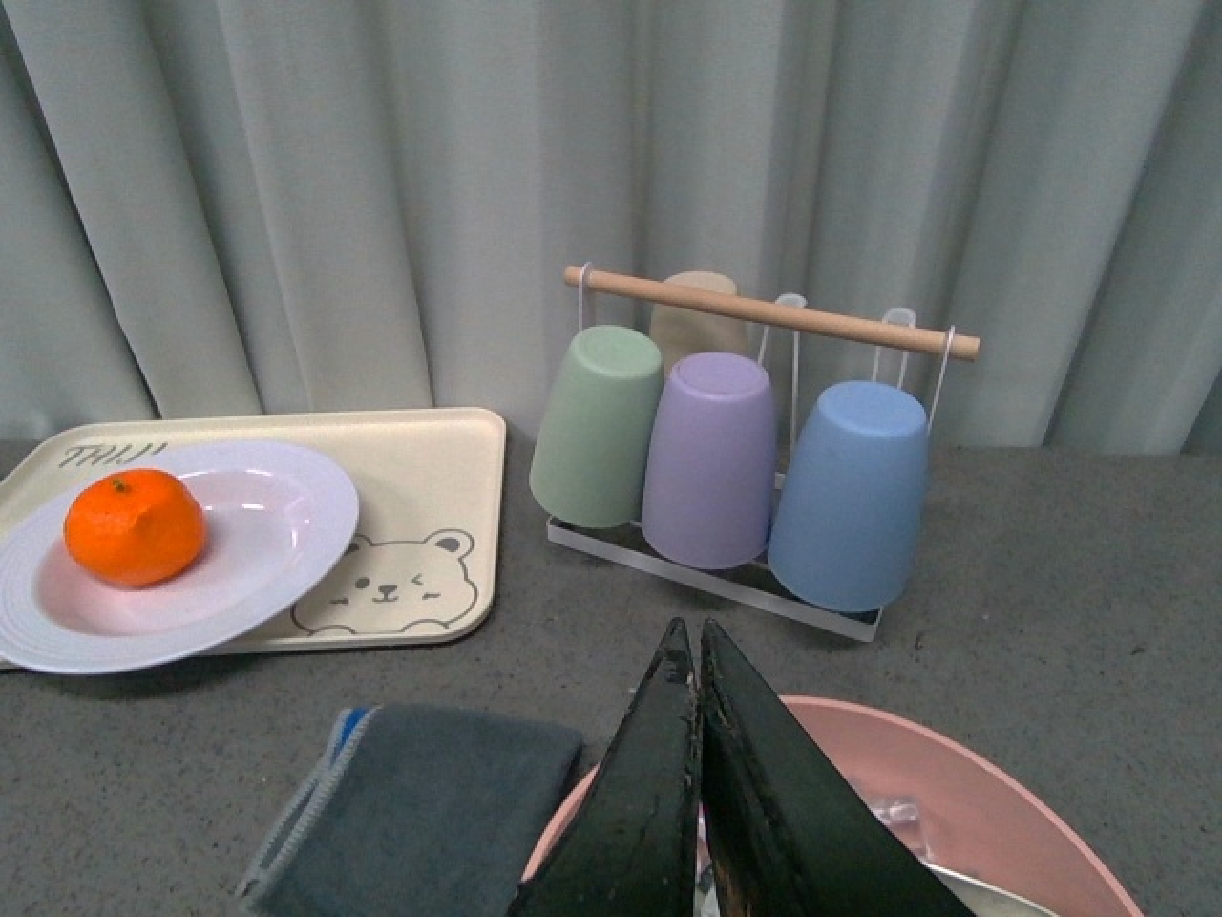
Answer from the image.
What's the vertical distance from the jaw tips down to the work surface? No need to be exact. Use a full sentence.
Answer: The fingertips are 27 cm off the work surface.
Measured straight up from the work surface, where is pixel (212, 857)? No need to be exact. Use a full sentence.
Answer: Relative to the work surface, the height of pixel (212, 857) is 0 cm.
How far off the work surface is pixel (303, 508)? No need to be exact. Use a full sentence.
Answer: Measured up from the work surface, pixel (303, 508) is at 2 cm.
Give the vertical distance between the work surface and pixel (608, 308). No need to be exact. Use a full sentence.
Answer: Relative to the work surface, the height of pixel (608, 308) is 15 cm.
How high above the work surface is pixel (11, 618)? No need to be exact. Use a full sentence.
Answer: Measured up from the work surface, pixel (11, 618) is at 4 cm.
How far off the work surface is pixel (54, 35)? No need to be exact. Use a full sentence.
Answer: Pixel (54, 35) is 31 cm above the work surface.
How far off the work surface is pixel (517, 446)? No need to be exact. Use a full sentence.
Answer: Pixel (517, 446) is 0 cm above the work surface.
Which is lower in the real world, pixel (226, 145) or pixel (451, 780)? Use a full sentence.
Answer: The one that's lower is pixel (451, 780).
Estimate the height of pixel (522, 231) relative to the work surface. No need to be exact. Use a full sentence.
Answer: Pixel (522, 231) is 19 cm above the work surface.
